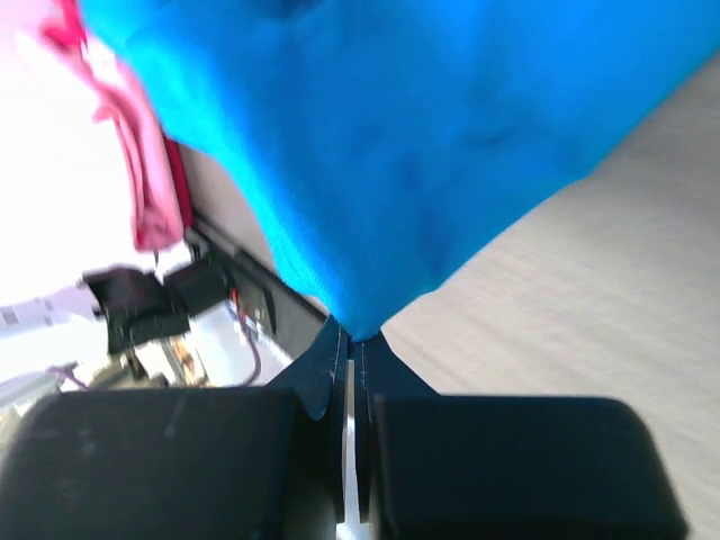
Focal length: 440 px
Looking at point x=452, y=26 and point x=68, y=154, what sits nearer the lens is point x=452, y=26.
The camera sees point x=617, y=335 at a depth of 17.4 cm.
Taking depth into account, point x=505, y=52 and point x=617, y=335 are 11.6 cm apart.
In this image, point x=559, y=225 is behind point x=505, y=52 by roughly 3.2 cm.
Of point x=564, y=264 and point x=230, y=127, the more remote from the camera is point x=564, y=264.
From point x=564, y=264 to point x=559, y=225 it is 1.7 cm.
